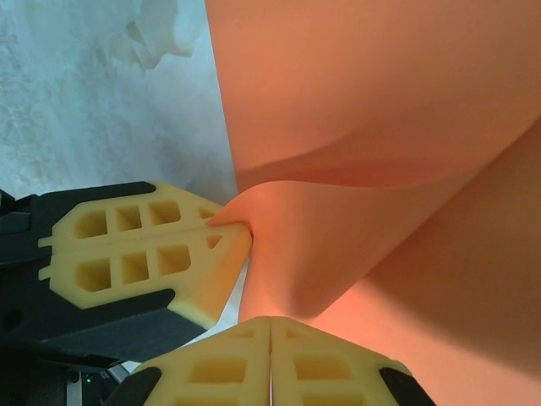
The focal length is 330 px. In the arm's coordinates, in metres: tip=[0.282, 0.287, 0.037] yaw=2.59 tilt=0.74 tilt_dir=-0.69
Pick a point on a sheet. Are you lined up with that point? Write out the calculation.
Sheet: pixel (380, 85)
Where the gripper would land if lowered vertically: (312, 301)
Error right in the image ≈ 0.013 m
Error up in the image ≈ 0.065 m
Image right, in the arm's axes = (cos(yaw), sin(yaw)) = (cos(2.59), sin(2.59)) = (-0.852, 0.524)
Image up, in the arm's axes = (-sin(yaw), cos(yaw)) = (-0.524, -0.852)
Move = error right × image right + error up × image up = 0.013 × (-0.852, 0.524) + 0.065 × (-0.524, -0.852) = (-0.045, -0.049) m
Goal = tip + move = (0.282, 0.287) + (-0.045, -0.049) = (0.237, 0.238) m
Distance to move = √((-0.045)² + (-0.049)²) = 0.067 m
Lined up (within 0.02 m)? 0.067 ≥ 0.02, so no
